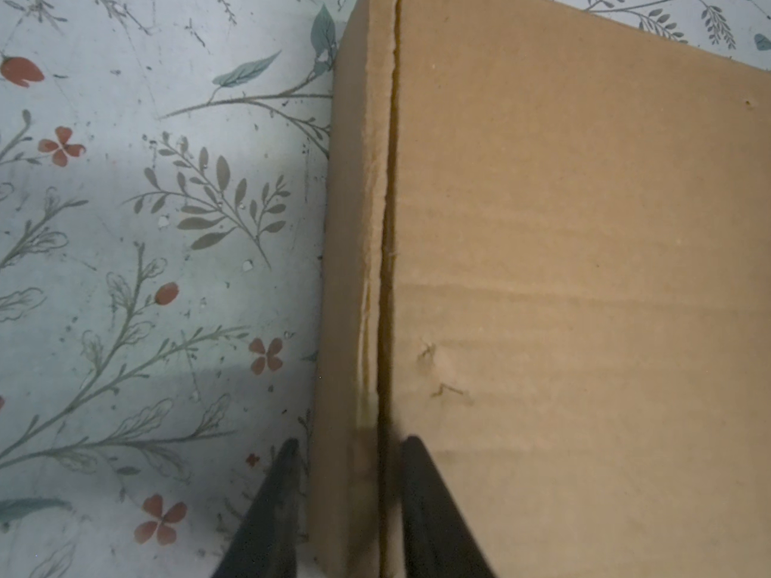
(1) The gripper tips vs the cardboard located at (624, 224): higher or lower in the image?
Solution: Lower.
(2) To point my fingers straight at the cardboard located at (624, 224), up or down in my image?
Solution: Up.
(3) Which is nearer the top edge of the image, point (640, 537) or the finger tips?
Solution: The finger tips.
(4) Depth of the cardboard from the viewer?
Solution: About 129 mm.
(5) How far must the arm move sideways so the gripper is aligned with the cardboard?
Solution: Right by 90 mm.
